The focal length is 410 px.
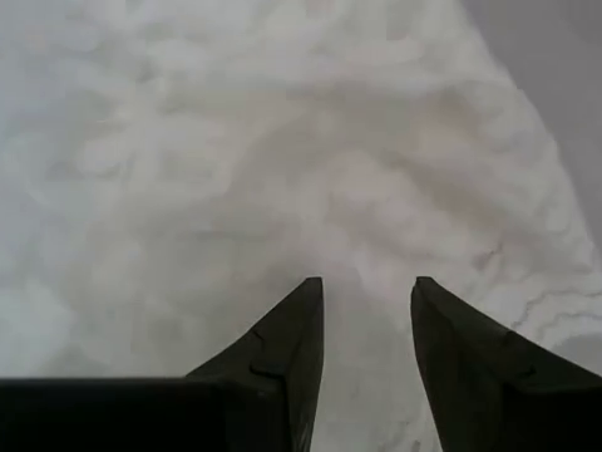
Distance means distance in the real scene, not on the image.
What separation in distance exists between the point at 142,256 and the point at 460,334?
0.347 feet

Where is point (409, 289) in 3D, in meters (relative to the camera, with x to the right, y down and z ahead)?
(0.040, 0.023, 0.148)

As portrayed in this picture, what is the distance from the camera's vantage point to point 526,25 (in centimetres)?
16.3

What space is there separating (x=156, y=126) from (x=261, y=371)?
109 millimetres

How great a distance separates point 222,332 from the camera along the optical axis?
0.14 meters

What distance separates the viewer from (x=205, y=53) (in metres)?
0.14

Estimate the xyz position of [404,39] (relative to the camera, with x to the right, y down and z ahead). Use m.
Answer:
(0.040, -0.072, 0.155)

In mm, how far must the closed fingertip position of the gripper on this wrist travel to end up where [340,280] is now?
37

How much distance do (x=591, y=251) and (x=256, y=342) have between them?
0.513ft

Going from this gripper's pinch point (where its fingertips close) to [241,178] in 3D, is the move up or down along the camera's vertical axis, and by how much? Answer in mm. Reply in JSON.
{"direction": "up", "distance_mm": 35}

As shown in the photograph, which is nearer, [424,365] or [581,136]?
[424,365]

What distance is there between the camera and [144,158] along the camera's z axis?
0.14 metres

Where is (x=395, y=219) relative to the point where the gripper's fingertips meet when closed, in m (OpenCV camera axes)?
(0.018, -0.022, 0.041)

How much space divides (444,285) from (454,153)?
5.1 cm

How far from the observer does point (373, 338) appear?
0.478ft

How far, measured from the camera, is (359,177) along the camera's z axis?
149 millimetres

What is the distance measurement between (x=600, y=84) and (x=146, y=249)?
195 mm

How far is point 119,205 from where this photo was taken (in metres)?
0.14

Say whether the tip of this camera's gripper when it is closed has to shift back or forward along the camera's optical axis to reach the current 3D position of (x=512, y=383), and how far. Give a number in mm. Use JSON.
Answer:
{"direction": "back", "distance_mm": 52}

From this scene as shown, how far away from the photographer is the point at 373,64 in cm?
15.2

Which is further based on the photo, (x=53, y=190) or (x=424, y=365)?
(x=53, y=190)

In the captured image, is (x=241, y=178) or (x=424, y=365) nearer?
(x=424, y=365)

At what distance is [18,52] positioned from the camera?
0.14 metres

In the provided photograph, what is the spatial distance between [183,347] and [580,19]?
208mm

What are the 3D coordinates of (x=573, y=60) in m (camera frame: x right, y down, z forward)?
(0.116, -0.070, 0.165)
